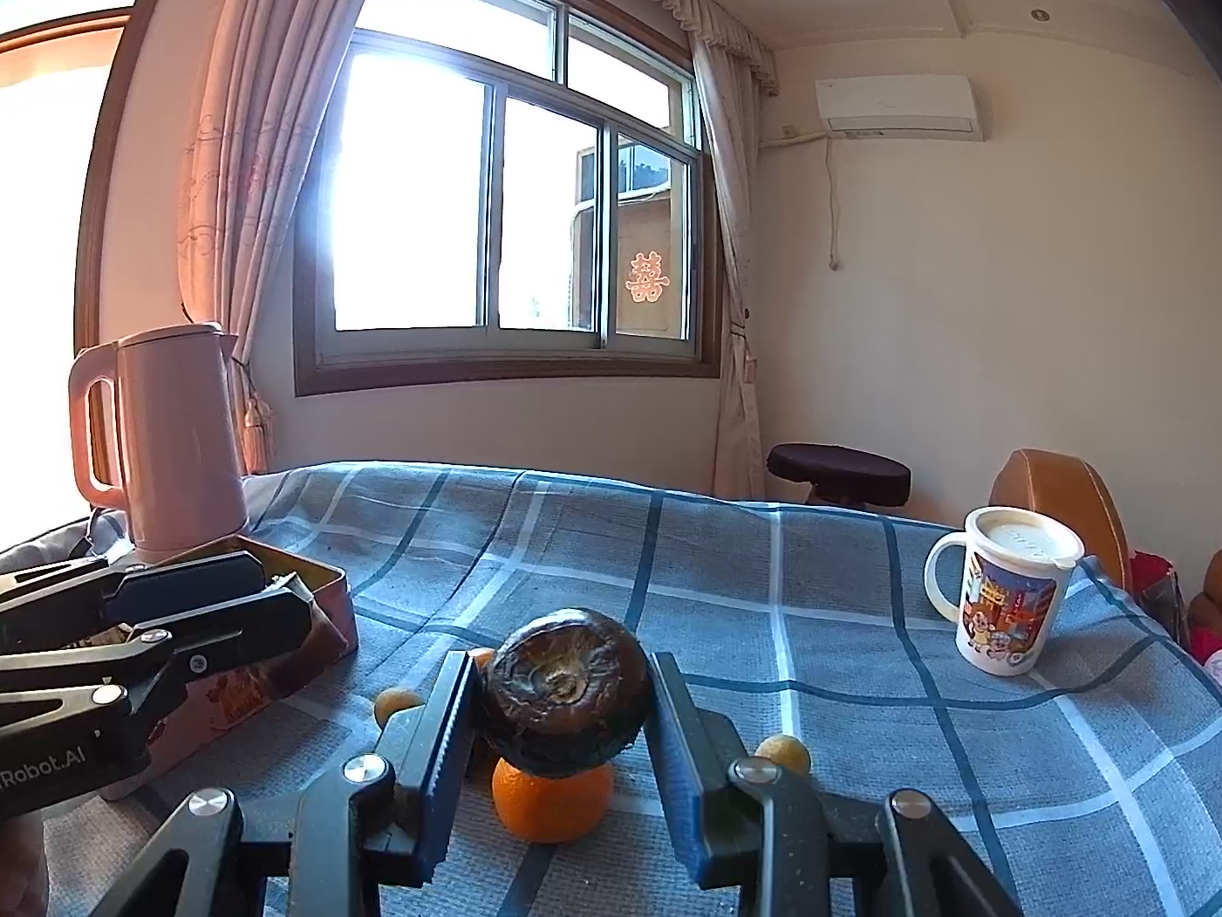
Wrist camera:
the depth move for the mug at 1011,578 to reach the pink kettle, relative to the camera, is farther
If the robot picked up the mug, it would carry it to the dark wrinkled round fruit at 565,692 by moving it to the left in the frame.
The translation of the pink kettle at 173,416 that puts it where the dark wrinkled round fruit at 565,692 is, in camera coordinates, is 36.3 cm right, 13.8 cm down and 30.2 cm back.
